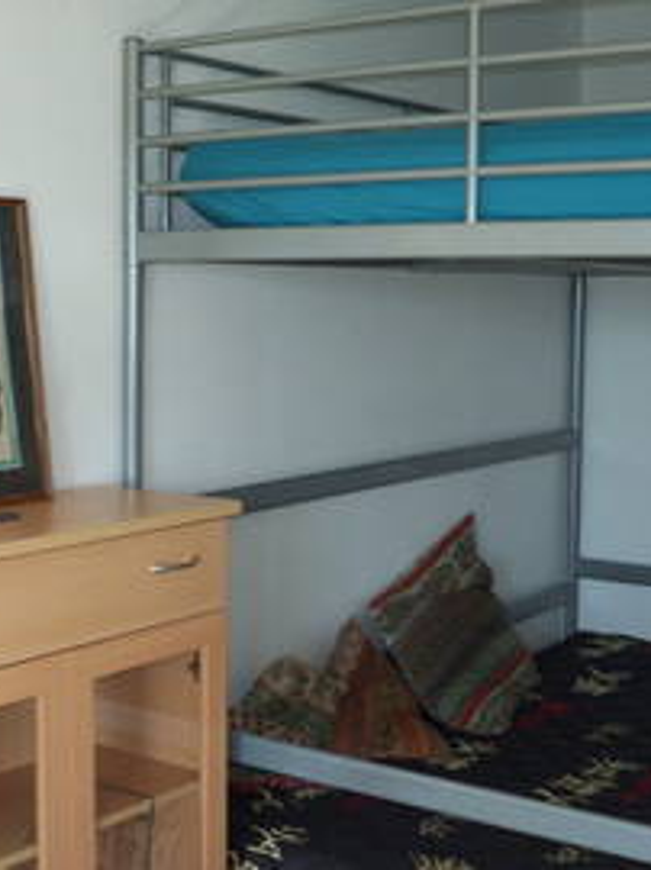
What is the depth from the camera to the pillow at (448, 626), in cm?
333.0
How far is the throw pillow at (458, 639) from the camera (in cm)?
333.0
